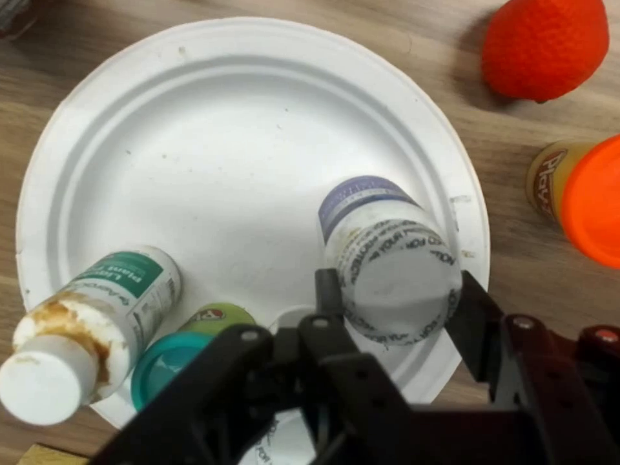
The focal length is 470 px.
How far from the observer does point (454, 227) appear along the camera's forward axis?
213 mm

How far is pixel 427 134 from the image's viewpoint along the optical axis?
20.1 cm

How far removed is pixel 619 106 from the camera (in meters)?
0.22

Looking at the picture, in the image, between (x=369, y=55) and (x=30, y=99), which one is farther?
(x=30, y=99)

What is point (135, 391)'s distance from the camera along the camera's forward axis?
200 millimetres

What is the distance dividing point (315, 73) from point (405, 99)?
0.04m

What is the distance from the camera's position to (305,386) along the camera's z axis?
11.8 centimetres

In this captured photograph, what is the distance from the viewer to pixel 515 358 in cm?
10.4

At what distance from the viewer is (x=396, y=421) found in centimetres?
8.2

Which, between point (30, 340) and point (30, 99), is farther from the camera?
point (30, 99)

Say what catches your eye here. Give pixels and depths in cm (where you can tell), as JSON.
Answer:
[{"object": "round white tray", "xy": [216, 148], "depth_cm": 22.4}, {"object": "purple label", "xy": [358, 196], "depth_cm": 18.5}, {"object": "red strawberry", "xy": [546, 49], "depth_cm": 17.3}, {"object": "teal lid", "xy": [171, 362]}, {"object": "green label", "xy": [124, 272], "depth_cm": 20.0}]

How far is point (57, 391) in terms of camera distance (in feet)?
0.49

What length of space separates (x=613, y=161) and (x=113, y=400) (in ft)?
0.82

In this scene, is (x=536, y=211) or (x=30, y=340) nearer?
(x=30, y=340)

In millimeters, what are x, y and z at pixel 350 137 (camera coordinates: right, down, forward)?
(19, -44, 218)

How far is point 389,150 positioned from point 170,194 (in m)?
0.11

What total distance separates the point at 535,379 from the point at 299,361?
0.173ft

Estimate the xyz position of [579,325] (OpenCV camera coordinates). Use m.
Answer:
(0.140, 0.048, 0.246)
